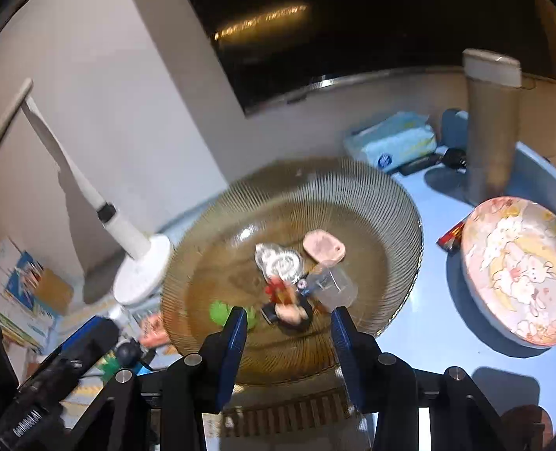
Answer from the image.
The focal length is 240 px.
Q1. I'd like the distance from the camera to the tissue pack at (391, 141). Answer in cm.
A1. Its depth is about 31.5 cm.

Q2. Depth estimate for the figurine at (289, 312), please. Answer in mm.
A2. It's 202 mm away.

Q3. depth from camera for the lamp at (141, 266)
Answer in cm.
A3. Estimated at 38.9 cm.

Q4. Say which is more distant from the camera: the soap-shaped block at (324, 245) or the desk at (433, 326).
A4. Farther: the soap-shaped block

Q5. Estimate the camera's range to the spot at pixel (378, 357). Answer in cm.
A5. Somewhere near 6.8 cm.

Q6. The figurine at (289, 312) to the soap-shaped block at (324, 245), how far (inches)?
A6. Close to 3.8 in.

